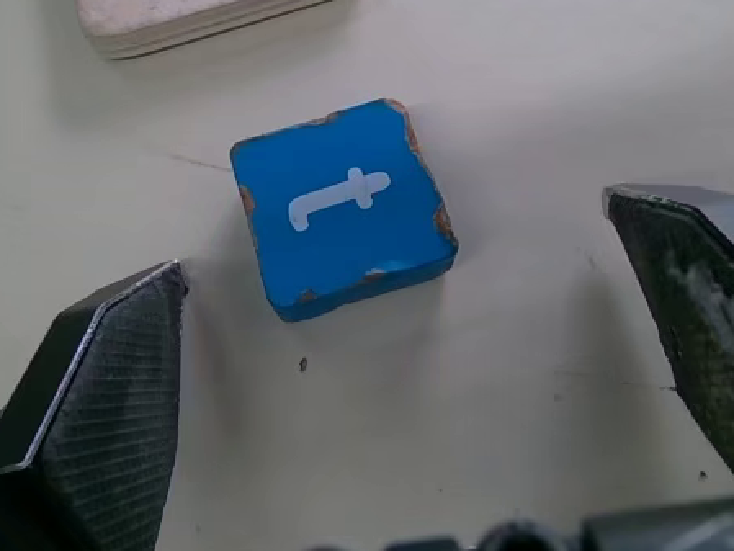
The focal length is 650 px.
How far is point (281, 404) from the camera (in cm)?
10.6
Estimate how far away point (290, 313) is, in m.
0.104
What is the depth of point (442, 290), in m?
0.111
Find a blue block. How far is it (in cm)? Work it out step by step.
Pixel: (342, 203)
Opposite edges: (253, 237), (432, 179)
Size in pixels = √((432 − 253)² + (237 − 179)²) = 188 px
Actual size ≈ 3.1 cm
Distance = focal length × actual size ÷ size in pixels = 650 × 3.1 ÷ 188 = 10.7 cm
